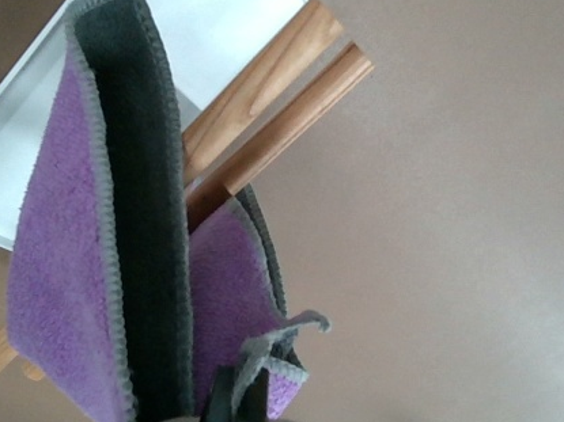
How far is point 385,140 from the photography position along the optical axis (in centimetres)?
39.4

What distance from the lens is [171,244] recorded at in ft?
0.593

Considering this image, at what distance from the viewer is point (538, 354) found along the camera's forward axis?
0.768 metres

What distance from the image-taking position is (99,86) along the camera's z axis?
0.583 feet

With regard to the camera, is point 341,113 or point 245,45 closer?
point 245,45

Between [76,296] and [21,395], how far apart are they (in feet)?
1.117

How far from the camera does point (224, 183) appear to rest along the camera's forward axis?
0.236m

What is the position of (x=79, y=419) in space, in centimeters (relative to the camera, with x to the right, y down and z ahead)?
(-19.6, 20.2, 50.0)

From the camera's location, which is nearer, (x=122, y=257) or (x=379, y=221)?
(x=122, y=257)

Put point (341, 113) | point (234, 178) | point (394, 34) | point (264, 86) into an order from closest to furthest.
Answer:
point (264, 86), point (234, 178), point (394, 34), point (341, 113)

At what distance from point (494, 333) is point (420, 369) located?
0.342 feet

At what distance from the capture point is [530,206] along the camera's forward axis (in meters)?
0.511

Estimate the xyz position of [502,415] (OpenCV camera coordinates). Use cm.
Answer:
(37.6, 35.1, 89.5)

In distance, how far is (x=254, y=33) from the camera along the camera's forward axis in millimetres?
303

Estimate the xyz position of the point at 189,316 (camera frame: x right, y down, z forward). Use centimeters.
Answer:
(-3.1, 3.6, 17.8)

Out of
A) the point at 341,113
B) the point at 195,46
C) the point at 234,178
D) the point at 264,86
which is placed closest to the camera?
the point at 264,86

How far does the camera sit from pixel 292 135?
23.0cm

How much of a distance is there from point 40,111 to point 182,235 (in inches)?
6.40

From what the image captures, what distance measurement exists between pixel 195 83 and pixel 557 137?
1.061ft

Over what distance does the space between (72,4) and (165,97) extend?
0.039 m

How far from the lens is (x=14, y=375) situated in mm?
428

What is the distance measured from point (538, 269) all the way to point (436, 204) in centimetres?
21.9

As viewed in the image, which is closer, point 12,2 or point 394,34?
point 12,2
